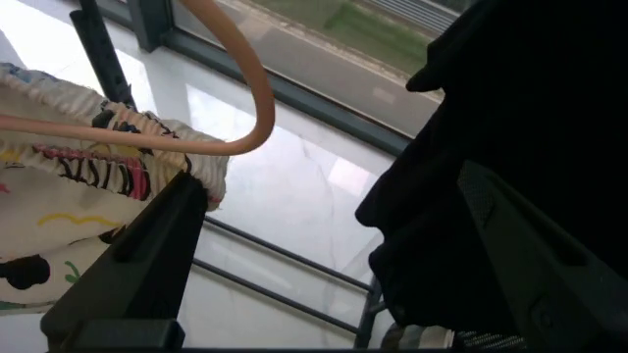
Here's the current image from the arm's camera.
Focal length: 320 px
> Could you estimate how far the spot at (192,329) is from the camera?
1044 millimetres
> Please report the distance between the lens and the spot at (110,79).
580 millimetres
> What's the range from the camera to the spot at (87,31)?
504 millimetres
